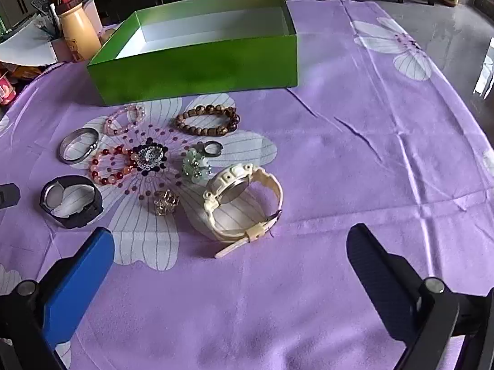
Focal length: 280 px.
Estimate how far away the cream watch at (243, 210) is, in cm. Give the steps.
True size ≈ 5.9 cm
Edge pixels: (223, 170), (257, 239)
Size in pixels = sqrt((257 - 223)^2 + (239 - 170)^2) = 77 px
Distance = focal length * true size / size in pixels = 280 * 5.9 / 77 = 21.5 cm
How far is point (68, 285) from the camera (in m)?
0.07
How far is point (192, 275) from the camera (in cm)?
20.3
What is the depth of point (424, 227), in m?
0.19
